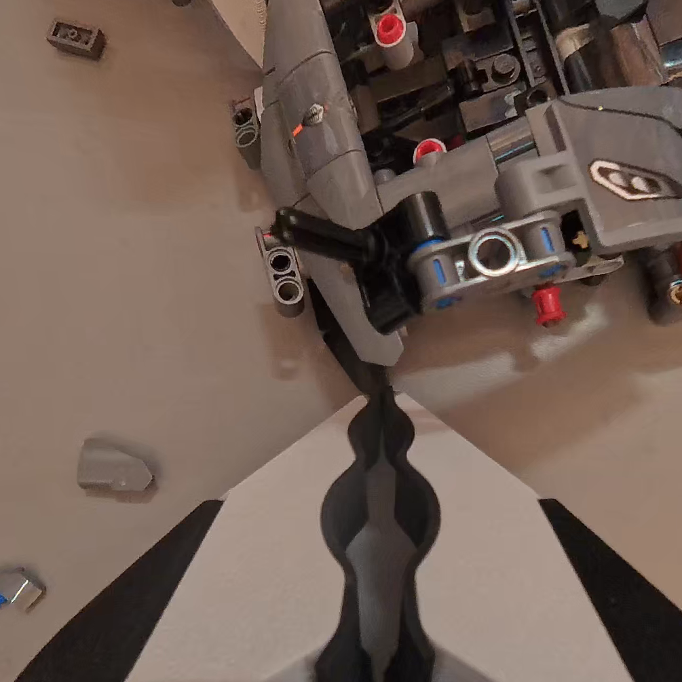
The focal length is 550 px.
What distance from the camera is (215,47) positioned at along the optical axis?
19.7cm

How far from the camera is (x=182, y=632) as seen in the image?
0.067 metres

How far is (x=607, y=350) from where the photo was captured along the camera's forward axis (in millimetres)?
148

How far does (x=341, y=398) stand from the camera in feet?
0.514

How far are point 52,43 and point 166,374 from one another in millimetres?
112

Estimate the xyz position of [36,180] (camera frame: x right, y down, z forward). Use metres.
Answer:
(-0.095, -0.046, 0.194)

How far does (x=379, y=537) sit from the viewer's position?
0.470ft

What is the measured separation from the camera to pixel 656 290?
0.146 m

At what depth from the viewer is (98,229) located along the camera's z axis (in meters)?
0.186

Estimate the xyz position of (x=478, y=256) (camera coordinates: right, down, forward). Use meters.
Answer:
(0.021, -0.011, 0.083)

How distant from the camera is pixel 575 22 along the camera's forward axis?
13.1 centimetres

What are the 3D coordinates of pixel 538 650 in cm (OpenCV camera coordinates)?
(2.5, 4.0, 6.1)

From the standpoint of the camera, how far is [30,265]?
0.186 metres
